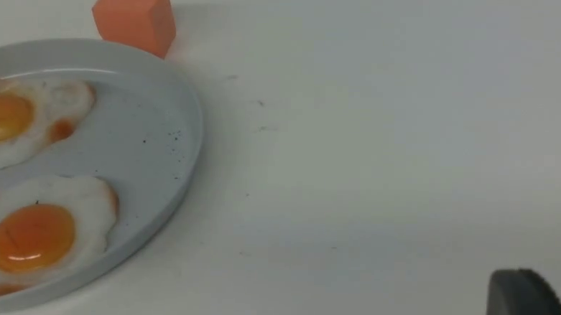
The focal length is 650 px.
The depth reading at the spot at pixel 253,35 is 41cm.
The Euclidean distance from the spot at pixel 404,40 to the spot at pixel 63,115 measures 20cm.
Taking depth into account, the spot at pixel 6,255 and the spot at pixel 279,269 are 12cm apart.
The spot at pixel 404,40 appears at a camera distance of 40cm.
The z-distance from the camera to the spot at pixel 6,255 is 28cm.
